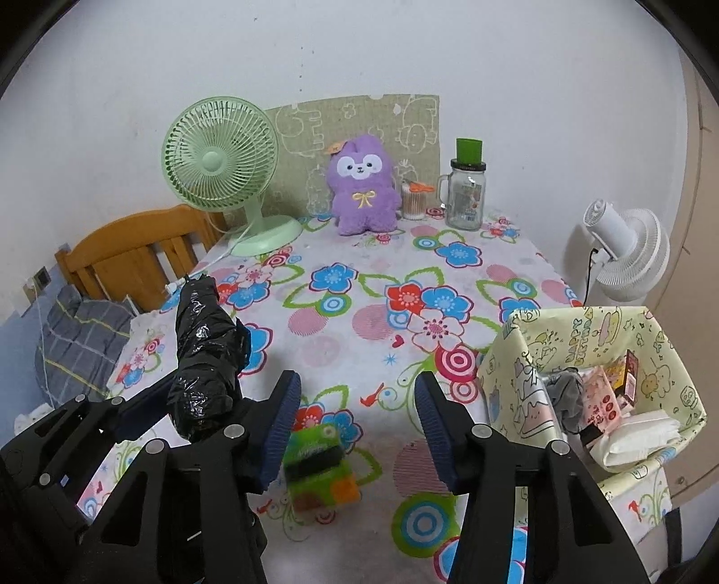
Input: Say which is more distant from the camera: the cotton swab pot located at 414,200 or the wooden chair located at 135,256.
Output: The wooden chair
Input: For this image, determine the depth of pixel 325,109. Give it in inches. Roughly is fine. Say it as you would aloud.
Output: Nineteen inches
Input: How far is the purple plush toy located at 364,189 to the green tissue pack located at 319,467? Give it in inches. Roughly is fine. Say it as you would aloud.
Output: Eighteen inches
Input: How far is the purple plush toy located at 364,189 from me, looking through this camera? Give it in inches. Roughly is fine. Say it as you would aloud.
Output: Twenty inches
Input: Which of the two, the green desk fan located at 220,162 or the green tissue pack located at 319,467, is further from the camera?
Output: The green desk fan
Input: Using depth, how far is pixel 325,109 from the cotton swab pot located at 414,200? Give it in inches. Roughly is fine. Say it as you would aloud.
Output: Eleven inches
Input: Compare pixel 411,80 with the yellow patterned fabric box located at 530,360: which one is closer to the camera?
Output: The yellow patterned fabric box located at 530,360
